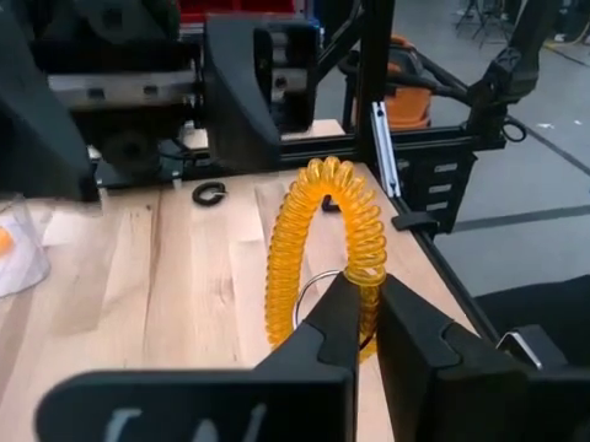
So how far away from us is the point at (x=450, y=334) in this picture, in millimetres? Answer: The point at (x=450, y=334) sits about 66 millimetres away.
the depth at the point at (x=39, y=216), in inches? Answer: I'd estimate 22.7 inches.
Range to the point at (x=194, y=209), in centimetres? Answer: I'd say 58.4 centimetres.
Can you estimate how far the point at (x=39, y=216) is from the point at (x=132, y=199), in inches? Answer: Somewhere around 4.6 inches.
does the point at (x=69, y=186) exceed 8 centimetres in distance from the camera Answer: yes
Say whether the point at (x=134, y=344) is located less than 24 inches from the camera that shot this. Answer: yes
